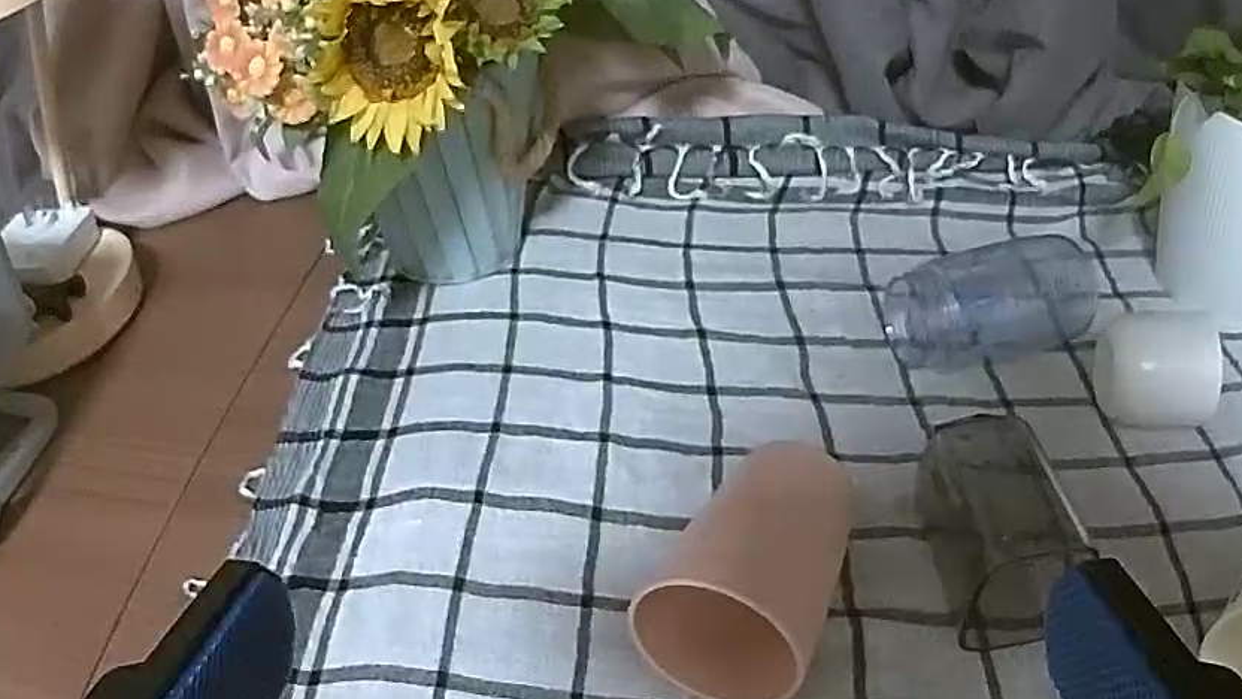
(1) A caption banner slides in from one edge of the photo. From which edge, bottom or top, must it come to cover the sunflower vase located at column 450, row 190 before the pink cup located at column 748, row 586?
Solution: Top
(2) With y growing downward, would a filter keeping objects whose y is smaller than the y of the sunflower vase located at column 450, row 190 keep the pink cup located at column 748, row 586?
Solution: No
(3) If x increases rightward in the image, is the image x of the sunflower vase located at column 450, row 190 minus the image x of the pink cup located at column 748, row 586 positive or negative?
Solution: Negative
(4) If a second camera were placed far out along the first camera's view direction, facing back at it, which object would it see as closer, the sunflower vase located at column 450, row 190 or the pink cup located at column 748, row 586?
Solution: The sunflower vase
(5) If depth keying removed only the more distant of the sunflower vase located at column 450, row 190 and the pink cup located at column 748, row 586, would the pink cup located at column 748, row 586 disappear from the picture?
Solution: No
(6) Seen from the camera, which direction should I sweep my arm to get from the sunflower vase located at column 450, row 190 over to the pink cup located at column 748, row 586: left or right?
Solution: Right
